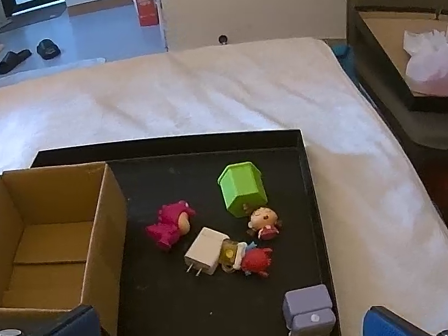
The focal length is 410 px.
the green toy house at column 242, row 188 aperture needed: 5.1 centimeters.
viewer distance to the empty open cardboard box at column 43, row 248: 48.2 centimeters.
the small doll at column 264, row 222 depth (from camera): 47.4 centimeters.
